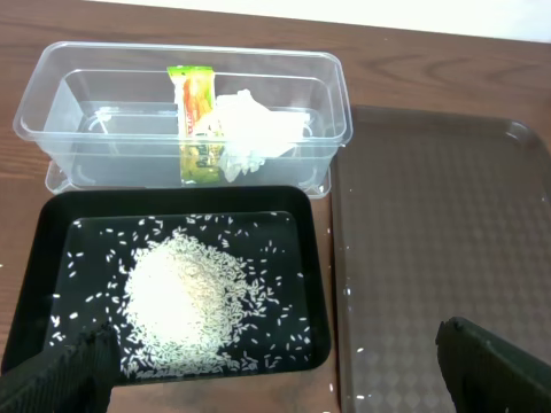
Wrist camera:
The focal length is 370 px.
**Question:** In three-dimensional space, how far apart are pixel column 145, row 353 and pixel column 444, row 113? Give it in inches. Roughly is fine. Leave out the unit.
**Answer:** 19

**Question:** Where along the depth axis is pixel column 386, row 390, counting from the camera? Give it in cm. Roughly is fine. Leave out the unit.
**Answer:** 34

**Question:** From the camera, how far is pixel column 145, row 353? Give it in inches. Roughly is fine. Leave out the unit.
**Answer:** 13

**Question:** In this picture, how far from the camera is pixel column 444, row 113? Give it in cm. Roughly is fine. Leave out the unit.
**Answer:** 52

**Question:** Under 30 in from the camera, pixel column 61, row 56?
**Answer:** yep

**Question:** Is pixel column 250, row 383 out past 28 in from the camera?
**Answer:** nope

